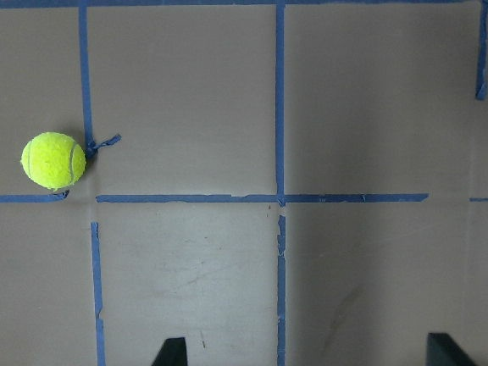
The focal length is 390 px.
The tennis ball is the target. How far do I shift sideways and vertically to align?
left: 262 mm, up: 74 mm
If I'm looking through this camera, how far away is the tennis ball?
442 mm
